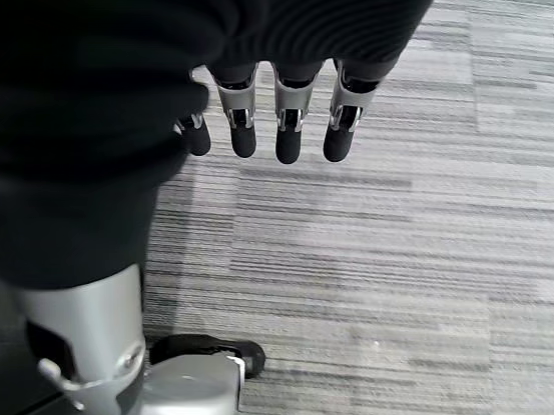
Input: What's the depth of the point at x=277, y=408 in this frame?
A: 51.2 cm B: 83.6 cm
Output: A: 51.2 cm
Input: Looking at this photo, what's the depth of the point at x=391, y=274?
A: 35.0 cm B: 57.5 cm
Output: B: 57.5 cm
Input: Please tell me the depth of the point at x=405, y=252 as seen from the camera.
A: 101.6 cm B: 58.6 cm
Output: B: 58.6 cm
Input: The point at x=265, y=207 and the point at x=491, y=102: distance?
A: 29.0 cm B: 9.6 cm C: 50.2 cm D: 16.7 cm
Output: C: 50.2 cm
